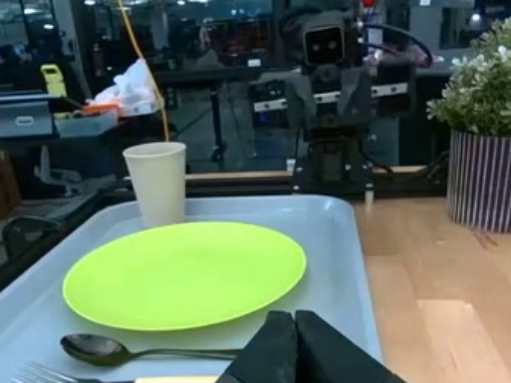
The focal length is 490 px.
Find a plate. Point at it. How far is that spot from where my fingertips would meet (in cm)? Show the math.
Where the fingertips would meet: pixel (292, 333), depth ≈ 11.0 cm
Plate: pixel (184, 274), depth ≈ 53.7 cm
Forward = object depth − fingertip depth = 53.7 − 11.0 = 42.7 cm
Right of the fingertips ≈ -7.8 cm
Down from the fingertips ≈ 1.1 cm
Total distance = √(forward² + right² + down²) = √(42.7² + (-7.8)² + 1.1²) = 43.4 cm
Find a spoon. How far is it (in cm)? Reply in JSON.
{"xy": [93, 348], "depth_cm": 39.0}
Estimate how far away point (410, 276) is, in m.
0.51
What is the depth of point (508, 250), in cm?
54.7
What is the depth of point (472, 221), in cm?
60.6
